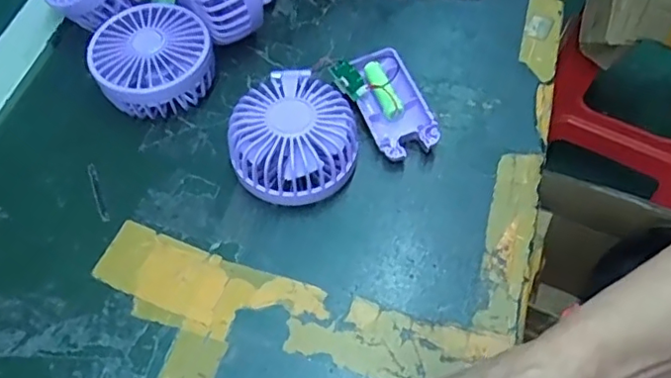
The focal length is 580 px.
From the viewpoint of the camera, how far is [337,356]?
0.346 m

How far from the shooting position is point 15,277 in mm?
377

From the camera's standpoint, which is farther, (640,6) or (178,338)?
(640,6)

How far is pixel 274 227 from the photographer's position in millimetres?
393

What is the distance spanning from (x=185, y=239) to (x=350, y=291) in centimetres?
11.7

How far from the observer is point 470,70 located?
0.461 m

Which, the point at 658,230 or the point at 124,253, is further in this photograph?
the point at 658,230

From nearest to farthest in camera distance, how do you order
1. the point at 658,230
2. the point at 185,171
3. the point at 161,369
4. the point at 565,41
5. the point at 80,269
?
the point at 161,369, the point at 80,269, the point at 185,171, the point at 658,230, the point at 565,41

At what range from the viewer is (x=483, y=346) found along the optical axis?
0.346m

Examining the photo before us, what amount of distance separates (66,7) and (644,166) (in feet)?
3.565

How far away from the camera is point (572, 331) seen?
0.905ft

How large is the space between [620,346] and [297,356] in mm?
175

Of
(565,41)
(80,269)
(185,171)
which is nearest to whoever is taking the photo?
(80,269)

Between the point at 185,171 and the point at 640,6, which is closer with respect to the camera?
the point at 185,171

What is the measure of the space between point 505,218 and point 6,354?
0.325 meters

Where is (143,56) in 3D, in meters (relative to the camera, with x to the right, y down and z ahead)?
(-0.138, -0.095, 0.420)

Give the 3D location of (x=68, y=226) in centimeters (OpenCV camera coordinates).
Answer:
(-18.1, 2.5, 39.6)

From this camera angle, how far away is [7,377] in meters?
0.346

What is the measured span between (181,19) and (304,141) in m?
0.155

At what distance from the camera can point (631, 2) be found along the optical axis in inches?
36.61

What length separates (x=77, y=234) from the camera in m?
0.393

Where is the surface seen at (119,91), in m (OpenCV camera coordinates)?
(-0.151, -0.068, 0.406)

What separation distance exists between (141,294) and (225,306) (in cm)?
5.5
